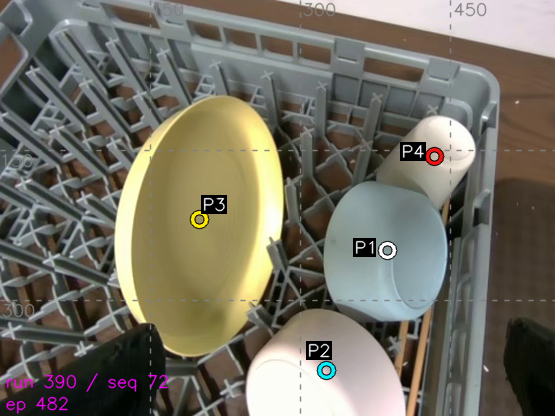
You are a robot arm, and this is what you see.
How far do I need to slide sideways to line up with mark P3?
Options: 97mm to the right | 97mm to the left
97mm to the left

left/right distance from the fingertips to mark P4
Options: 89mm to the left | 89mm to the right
89mm to the right

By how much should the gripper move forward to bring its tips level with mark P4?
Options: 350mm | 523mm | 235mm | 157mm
235mm

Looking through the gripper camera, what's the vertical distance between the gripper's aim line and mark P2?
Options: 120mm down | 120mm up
120mm down

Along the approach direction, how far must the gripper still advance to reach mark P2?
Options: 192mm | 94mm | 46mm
94mm

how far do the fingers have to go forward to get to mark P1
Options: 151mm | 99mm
151mm

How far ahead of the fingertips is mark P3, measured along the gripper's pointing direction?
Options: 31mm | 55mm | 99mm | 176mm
176mm

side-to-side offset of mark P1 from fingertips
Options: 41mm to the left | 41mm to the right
41mm to the right

